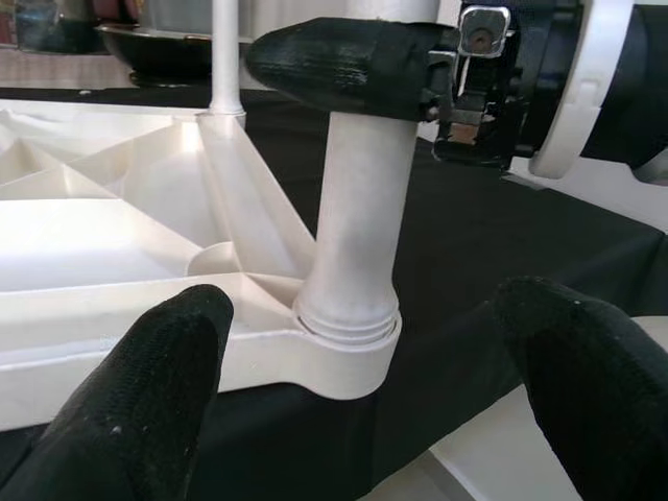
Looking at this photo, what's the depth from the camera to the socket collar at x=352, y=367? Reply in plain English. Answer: 20.9 cm.
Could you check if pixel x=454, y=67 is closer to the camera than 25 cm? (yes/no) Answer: Yes.
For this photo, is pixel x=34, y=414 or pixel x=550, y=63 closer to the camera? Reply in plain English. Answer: It looks like pixel x=550, y=63 is nearer.
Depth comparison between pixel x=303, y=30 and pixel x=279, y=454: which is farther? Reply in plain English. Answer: That would be pixel x=279, y=454.
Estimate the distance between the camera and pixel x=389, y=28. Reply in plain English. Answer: Looks like 13.7 cm.
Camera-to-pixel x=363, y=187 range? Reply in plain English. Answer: About 17.4 cm.
